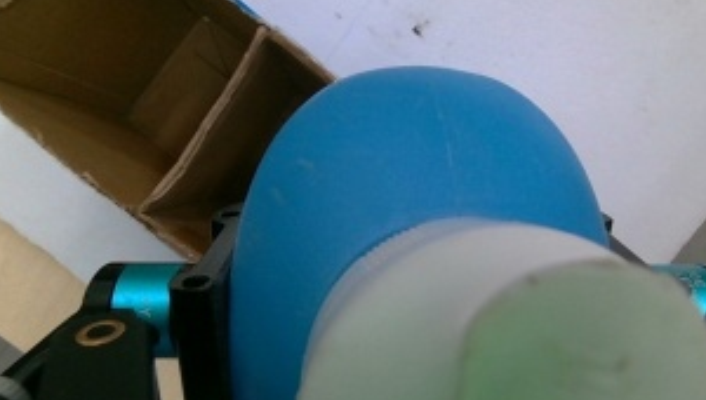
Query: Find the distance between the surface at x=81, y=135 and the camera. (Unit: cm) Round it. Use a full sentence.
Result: The camera is separated from the surface at x=81, y=135 by 26 cm.
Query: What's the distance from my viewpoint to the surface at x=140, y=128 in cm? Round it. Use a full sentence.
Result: The estimated depth of the surface at x=140, y=128 from the camera is 38 cm.
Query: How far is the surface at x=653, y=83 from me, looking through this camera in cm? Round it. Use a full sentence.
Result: In this image, the depth of the surface at x=653, y=83 is roughly 37 cm.
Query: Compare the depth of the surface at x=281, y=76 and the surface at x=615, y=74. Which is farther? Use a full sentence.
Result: Of the surface at x=281, y=76 and the surface at x=615, y=74, the one sitting further away is the surface at x=615, y=74.
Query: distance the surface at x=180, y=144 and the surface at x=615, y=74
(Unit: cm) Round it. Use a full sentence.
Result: The actual distance between the surface at x=180, y=144 and the surface at x=615, y=74 is close to 32 cm.
